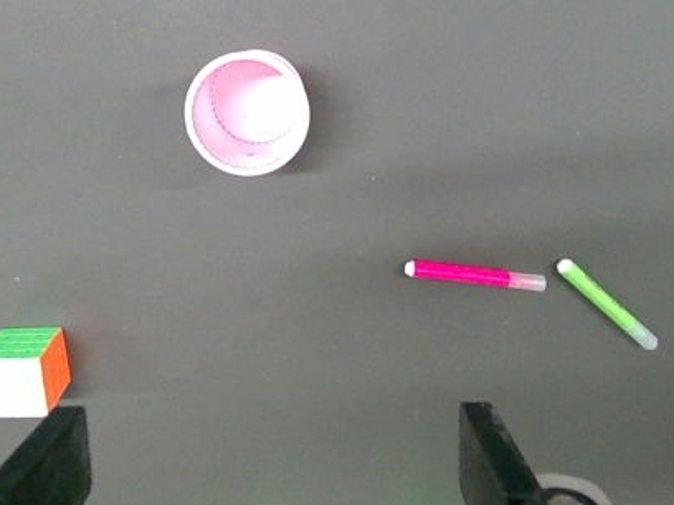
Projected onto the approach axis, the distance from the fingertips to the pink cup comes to 0.403 m.
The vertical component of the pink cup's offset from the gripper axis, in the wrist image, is 0.116 m up.
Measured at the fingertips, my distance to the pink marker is 0.445 m.
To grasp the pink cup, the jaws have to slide left.
